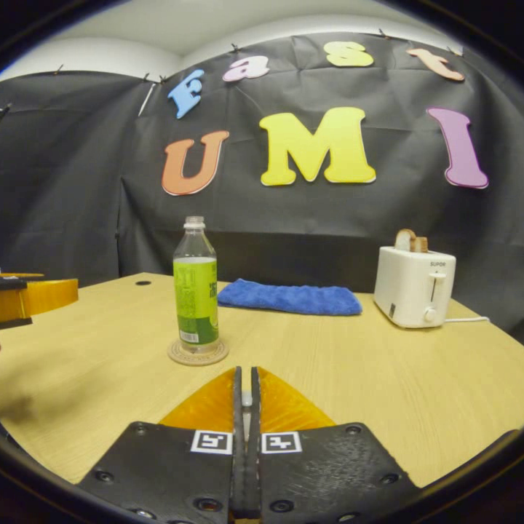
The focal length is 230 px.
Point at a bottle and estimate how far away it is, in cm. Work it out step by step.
Pixel: (194, 253)
Endpoints: (175, 285), (216, 284)
Size in the image = sqrt((216 - 175)**2 + (285 - 284)**2) = 41 px
Real size ~ 5.5 cm
Distance = focal length * real size / size in the image = 230 * 5.5 / 41 = 30.9 cm
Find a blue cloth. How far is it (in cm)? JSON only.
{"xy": [298, 299], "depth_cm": 54.3}
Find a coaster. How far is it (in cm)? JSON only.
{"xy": [191, 359], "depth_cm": 29.7}
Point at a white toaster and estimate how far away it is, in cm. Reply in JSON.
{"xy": [414, 281], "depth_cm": 35.2}
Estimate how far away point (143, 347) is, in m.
0.323
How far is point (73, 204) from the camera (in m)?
0.765
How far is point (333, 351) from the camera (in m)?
0.326
